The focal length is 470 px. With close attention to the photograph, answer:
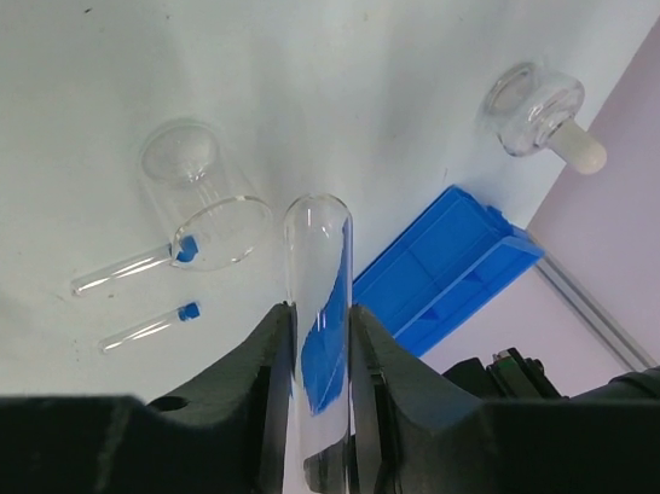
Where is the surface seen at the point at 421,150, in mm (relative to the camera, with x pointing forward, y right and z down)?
(437, 84, -89)

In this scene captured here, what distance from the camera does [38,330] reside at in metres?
0.342

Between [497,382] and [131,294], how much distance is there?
29.3 cm

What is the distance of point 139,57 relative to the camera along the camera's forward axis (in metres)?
0.233

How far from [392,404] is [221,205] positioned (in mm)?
297

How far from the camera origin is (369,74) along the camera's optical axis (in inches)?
12.90

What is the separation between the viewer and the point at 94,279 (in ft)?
1.099

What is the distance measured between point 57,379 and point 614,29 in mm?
606

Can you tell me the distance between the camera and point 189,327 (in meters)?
0.458

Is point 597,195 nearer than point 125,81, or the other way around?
point 125,81

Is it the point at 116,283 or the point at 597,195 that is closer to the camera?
the point at 116,283

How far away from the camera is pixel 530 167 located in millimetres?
603

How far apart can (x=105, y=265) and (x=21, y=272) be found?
52 millimetres

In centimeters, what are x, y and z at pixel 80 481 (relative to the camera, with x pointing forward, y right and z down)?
(3.0, -1.6, 1.5)

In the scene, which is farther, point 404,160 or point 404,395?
point 404,160

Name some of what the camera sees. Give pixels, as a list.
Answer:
- small glass beaker [197, 191]
- glass vial [536, 112]

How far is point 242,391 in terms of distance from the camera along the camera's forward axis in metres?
0.075

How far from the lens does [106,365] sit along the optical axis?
430 millimetres
